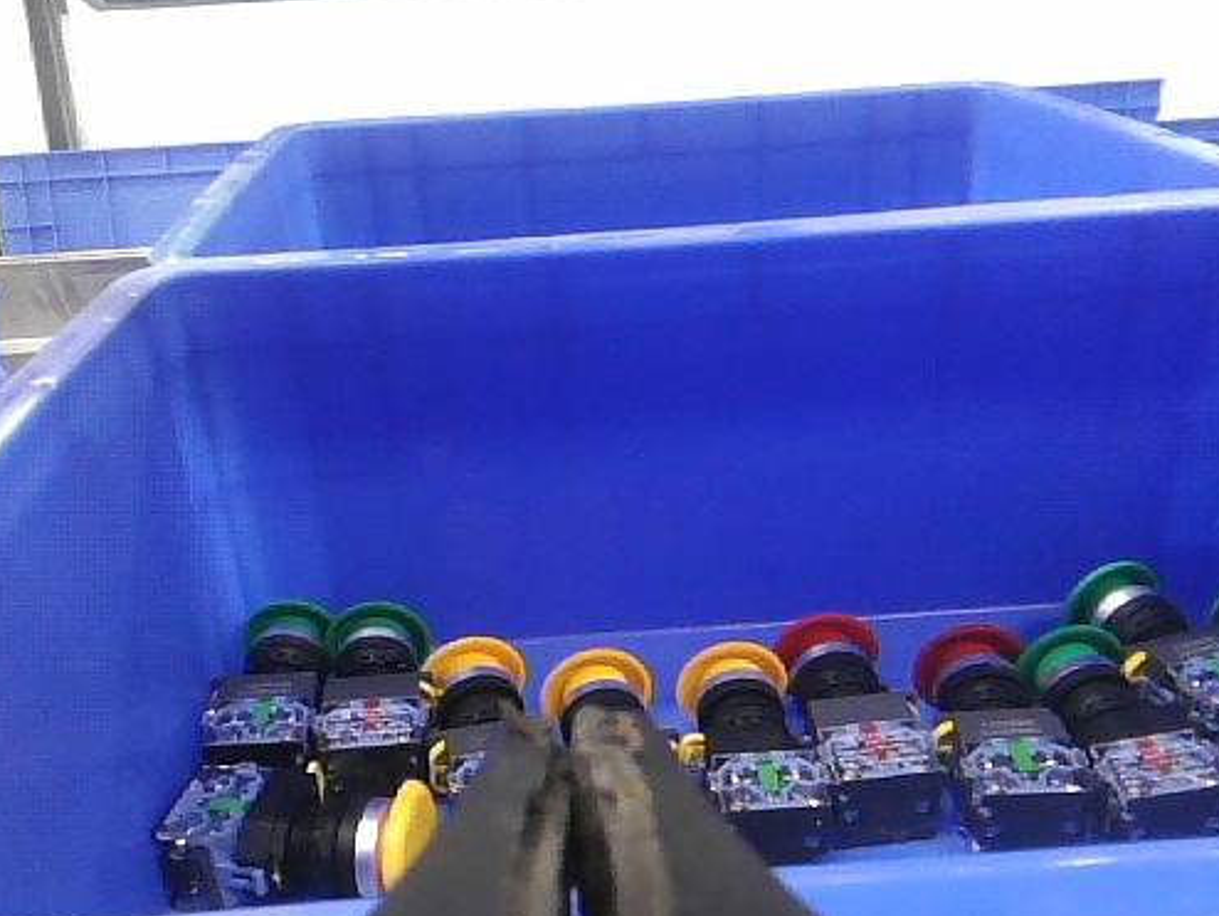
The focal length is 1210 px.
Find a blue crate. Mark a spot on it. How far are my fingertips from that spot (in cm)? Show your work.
Where the fingertips would meet: at (563, 870), depth ≈ 11.6 cm
Blue crate: at (331, 186), depth ≈ 68.2 cm
Forward = object depth - fingertip depth = 68.2 - 11.6 = 56.6 cm
Right of the fingertips ≈ -13.1 cm
Down from the fingertips ≈ -22.2 cm
Total distance = √(forward² + right² + down²) = √(56.6² + (-13.1)² + (-22.2)²) = 62.2 cm
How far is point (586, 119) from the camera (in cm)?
67.2
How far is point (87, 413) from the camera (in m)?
0.334
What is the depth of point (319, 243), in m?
0.683
